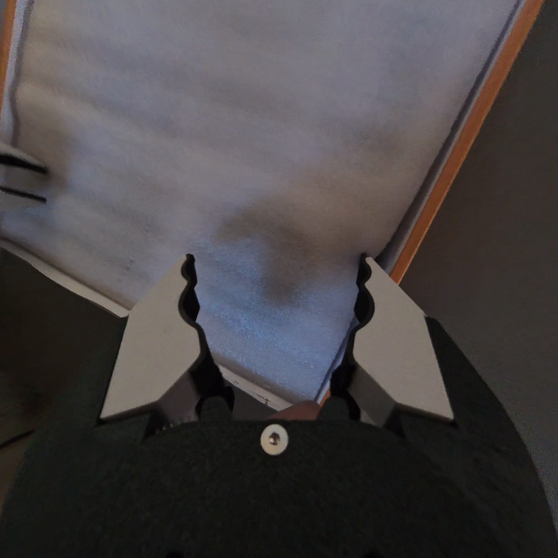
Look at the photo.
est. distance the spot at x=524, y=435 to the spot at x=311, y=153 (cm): 22.2
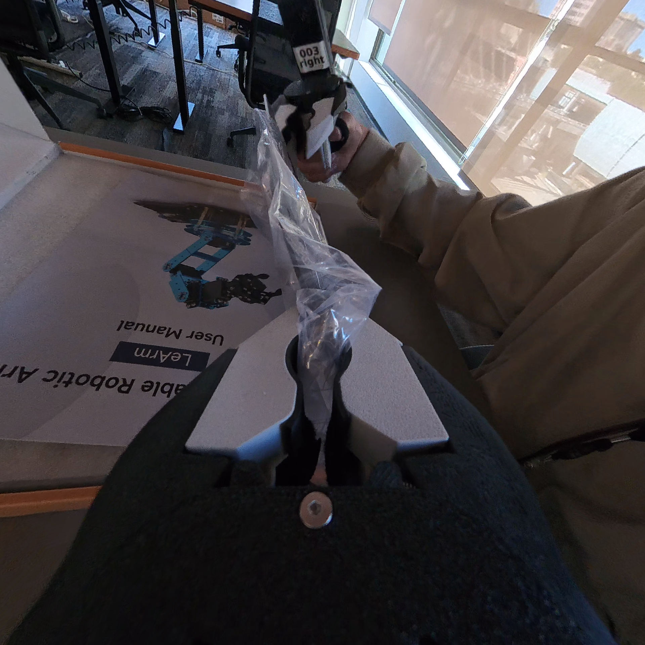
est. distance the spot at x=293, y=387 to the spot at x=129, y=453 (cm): 4.1
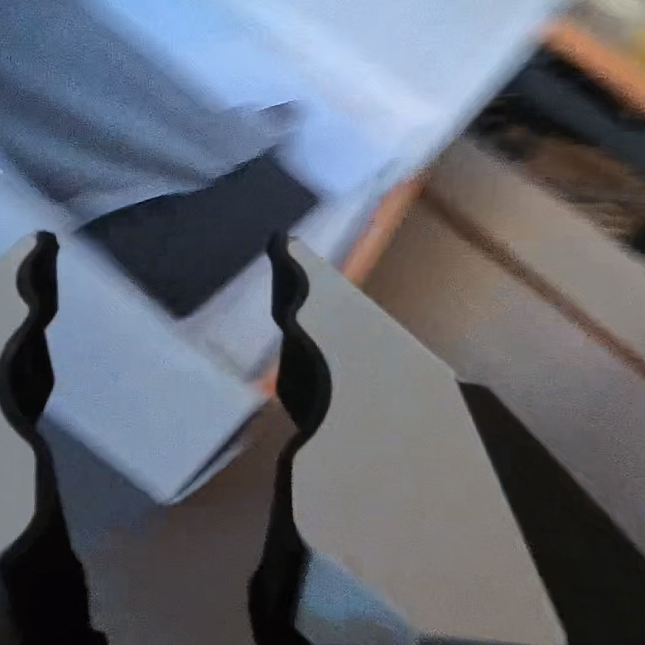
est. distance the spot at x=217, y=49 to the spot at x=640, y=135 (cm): 105.2
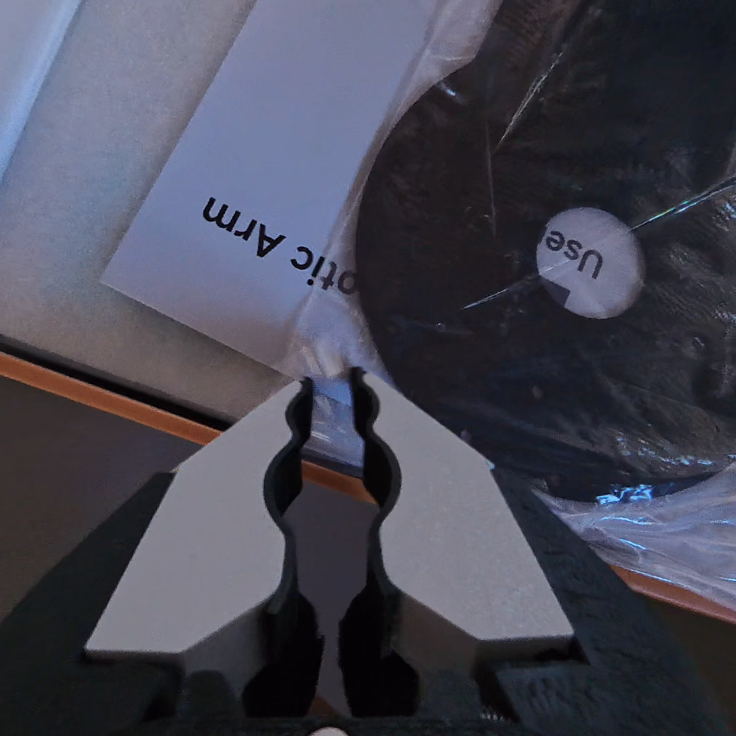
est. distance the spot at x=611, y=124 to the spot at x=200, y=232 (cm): 14.8
